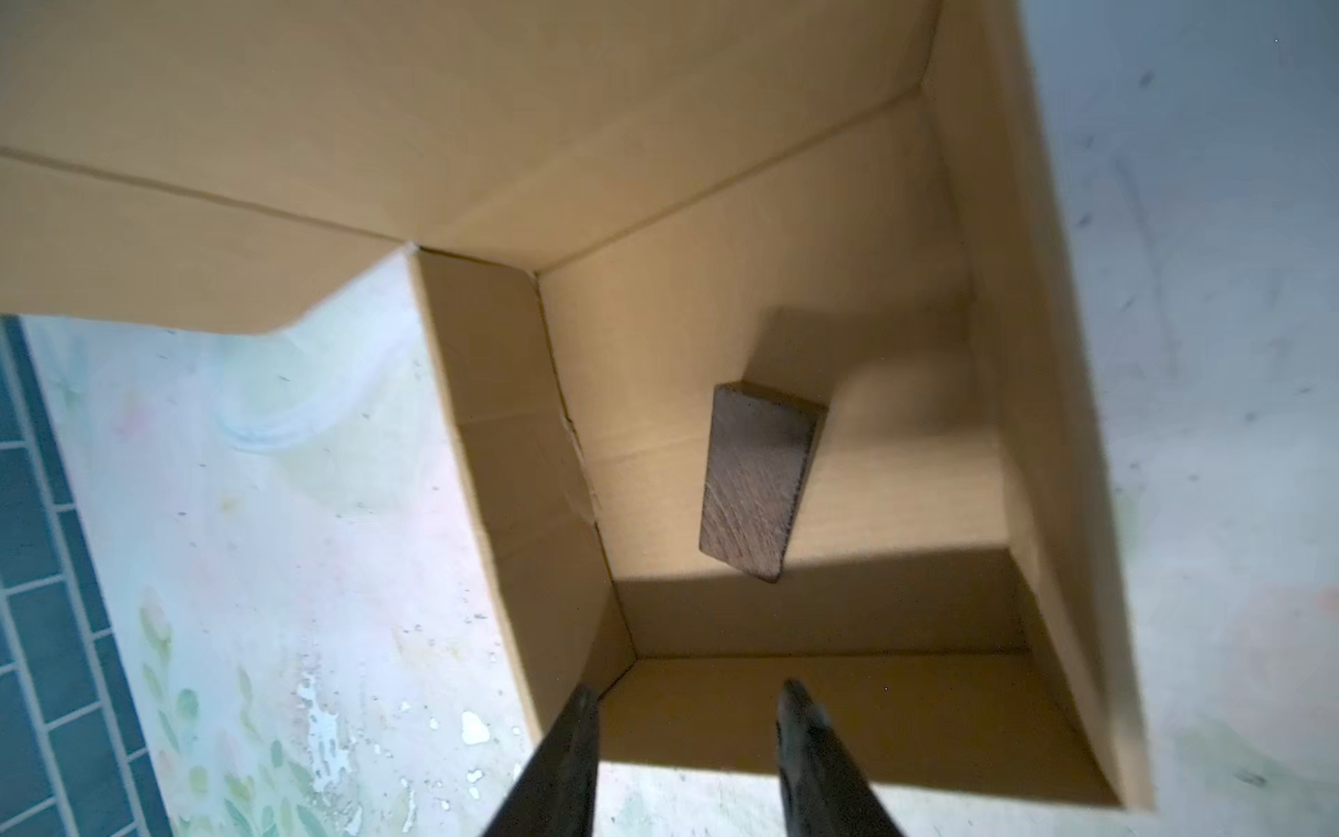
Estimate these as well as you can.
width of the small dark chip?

~0.033 m

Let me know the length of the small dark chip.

~0.059 m

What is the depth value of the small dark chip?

~0.155 m

